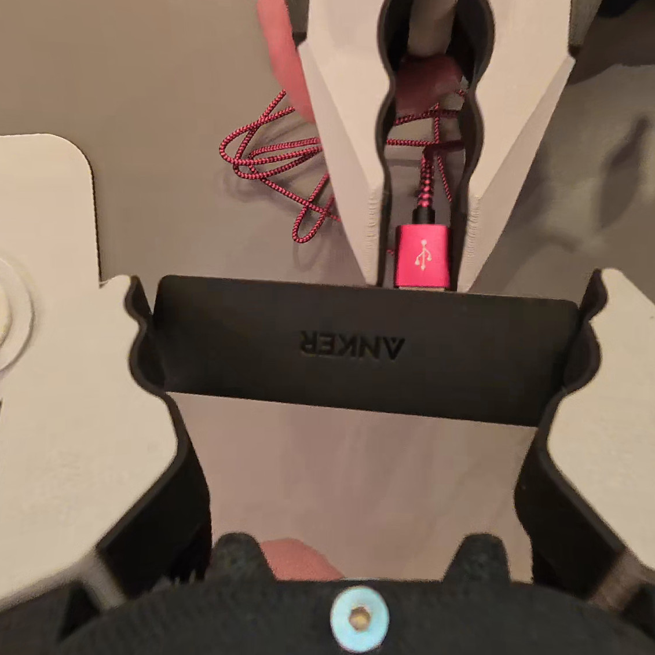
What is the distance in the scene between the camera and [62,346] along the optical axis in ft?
0.319

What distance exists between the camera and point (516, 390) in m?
0.108

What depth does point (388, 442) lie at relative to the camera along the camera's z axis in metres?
0.321

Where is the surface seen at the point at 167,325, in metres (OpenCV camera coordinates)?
(-0.040, -0.002, 0.125)

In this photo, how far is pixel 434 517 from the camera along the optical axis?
0.325 metres

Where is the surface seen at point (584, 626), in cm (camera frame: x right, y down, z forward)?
(2.7, 3.1, 4.9)

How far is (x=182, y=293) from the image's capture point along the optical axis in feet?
0.405

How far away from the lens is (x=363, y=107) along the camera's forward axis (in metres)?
0.111

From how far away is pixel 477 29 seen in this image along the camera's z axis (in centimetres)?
11.5

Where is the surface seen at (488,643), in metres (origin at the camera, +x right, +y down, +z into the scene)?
(0.017, 0.031, 0.048)

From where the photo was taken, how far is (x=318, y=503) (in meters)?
0.327

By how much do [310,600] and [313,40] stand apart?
0.119m

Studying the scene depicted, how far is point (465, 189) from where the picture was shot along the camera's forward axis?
109 millimetres
